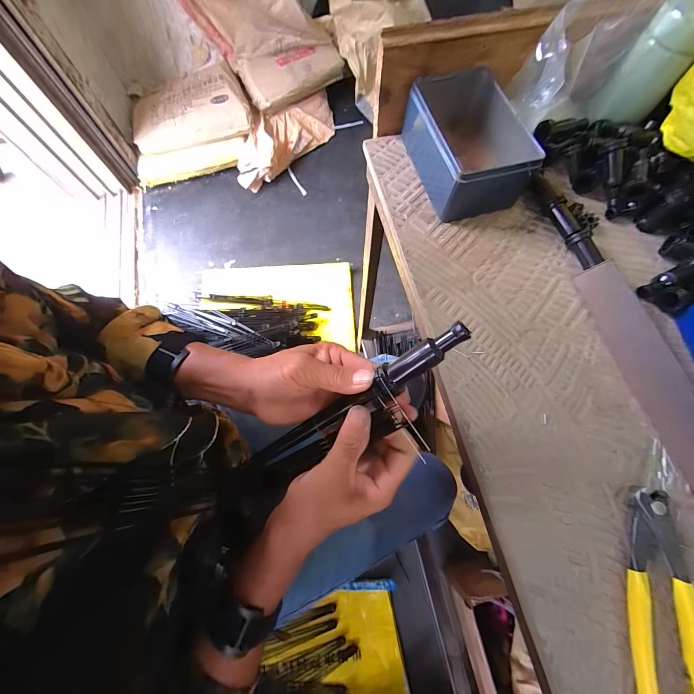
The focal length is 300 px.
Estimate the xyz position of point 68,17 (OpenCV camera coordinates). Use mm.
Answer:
(-1118, -1323, 1215)

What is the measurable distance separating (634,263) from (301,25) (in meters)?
1.70

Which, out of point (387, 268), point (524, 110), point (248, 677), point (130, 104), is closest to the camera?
point (248, 677)

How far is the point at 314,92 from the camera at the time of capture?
1.45 metres

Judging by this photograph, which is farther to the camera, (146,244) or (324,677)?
(146,244)

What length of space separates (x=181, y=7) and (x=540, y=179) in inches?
66.07

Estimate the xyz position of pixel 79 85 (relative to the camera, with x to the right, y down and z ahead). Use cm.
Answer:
(-91.1, -89.2, 103.3)

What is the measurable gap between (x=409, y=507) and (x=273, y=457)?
225 mm

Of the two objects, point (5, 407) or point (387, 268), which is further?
point (387, 268)

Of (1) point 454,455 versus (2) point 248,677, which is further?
(1) point 454,455

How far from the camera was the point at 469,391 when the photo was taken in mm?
283

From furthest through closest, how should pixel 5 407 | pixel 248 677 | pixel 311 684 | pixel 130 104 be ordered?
pixel 130 104, pixel 311 684, pixel 248 677, pixel 5 407

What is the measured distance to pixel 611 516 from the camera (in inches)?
9.89

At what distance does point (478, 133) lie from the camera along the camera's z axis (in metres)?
0.38

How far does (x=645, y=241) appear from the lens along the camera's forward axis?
34.6 centimetres

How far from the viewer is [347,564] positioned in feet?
1.30

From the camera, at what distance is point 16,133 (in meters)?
1.09

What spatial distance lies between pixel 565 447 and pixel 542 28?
0.43m

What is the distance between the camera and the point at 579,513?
25.2 cm

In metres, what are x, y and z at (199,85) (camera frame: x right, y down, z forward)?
(-0.635, -1.129, 1.307)

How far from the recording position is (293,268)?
1243mm

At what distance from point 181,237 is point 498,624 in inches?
65.93

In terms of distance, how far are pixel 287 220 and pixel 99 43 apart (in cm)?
108.8
